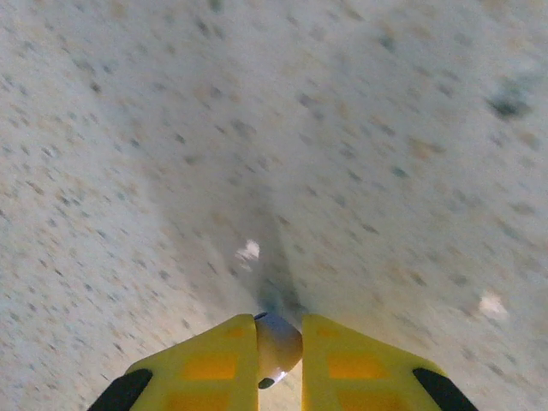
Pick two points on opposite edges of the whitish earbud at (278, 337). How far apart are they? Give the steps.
Actual size ≈ 1.6 cm
Edge pixels: (277, 314), (281, 378)
Size in the image = √((281 − 277)² + (378 − 314)²) = 64 px
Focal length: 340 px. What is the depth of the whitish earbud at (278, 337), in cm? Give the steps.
Depth = focal length × actual size ÷ size in the image = 340 × 1.6 ÷ 64 = 8.5 cm
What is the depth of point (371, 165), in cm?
7.5
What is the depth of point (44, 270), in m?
0.123
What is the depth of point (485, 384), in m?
0.085
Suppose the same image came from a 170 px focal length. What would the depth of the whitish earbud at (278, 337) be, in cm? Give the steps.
Depth = focal length × actual size ÷ size in the image = 170 × 1.6 ÷ 64 = 4.2 cm
